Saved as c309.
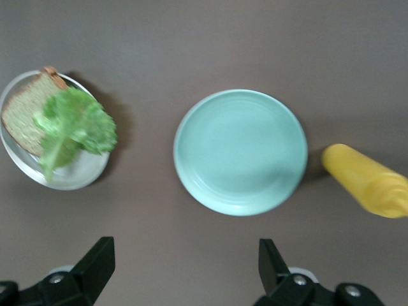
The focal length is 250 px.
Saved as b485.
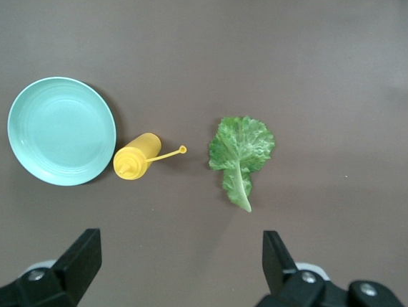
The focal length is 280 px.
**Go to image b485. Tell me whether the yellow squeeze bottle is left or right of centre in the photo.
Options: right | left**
left

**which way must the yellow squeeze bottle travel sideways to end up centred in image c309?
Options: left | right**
left

